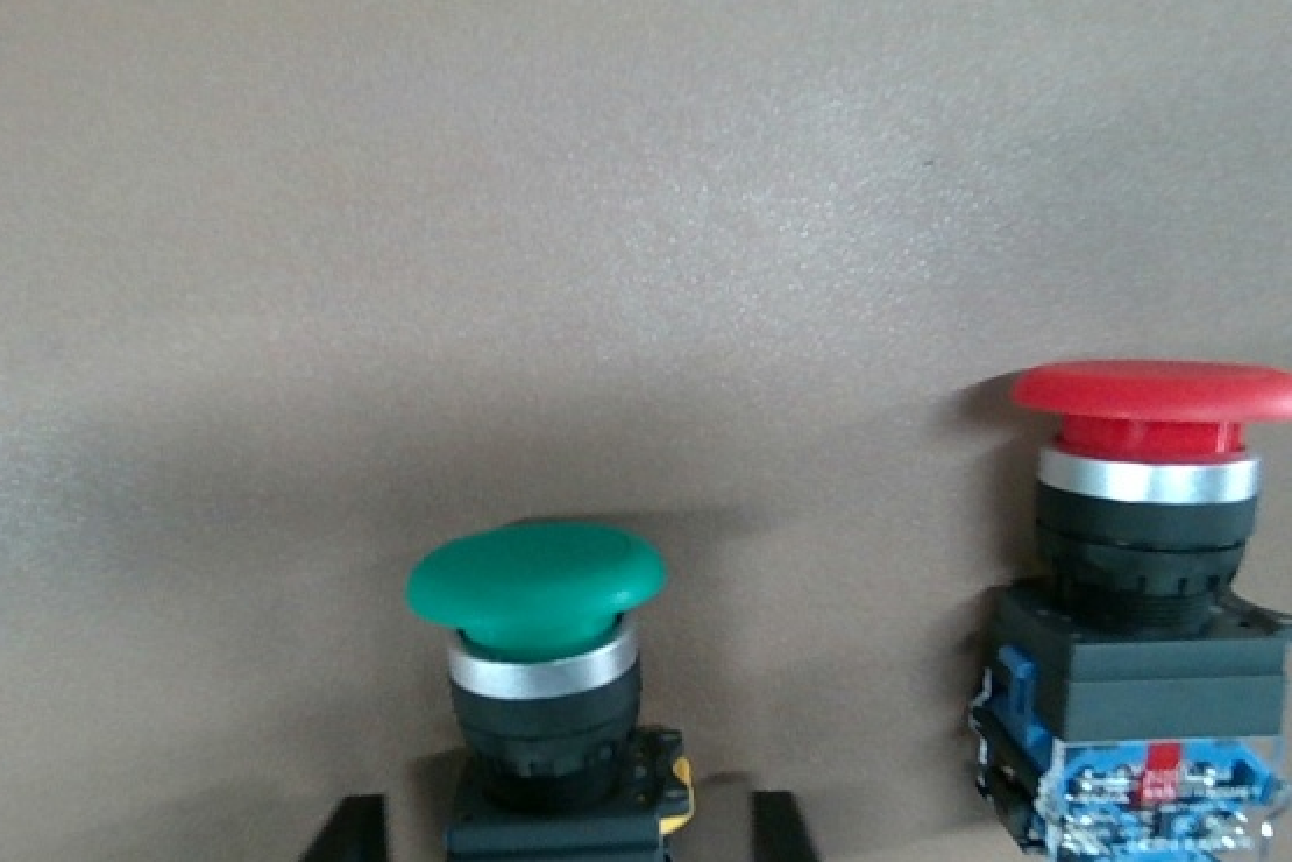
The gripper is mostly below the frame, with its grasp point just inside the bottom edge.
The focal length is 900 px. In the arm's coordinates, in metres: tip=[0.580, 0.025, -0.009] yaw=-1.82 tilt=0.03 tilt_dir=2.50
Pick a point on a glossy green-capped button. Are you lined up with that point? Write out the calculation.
Glossy green-capped button: pixel (548, 755)
Going straight down, the gripper lands at: (567, 830)
Offset right in the picture ≈ 0.000 m
Offset up in the picture ≈ 0.027 m
Picture right, in the arm's axes = (cos(yaw), sin(yaw)) = (cos(-1.82), sin(-1.82)) = (-0.247, -0.969)
Picture up, in the arm's axes = (-sin(yaw), cos(yaw)) = (0.969, -0.247)
Move = offset right × picture right + offset up × picture up = 0.000 × (-0.247, -0.969) + 0.027 × (0.969, -0.247) = (0.026, -0.007) m
Target = tip + move = (0.580, 0.025) + (0.026, -0.007) = (0.606, 0.018) m
Distance to move = √(0.026² + (-0.007)²) = 0.027 m
Lined up (within 0.02 m)? 0.027 ≥ 0.02, so no
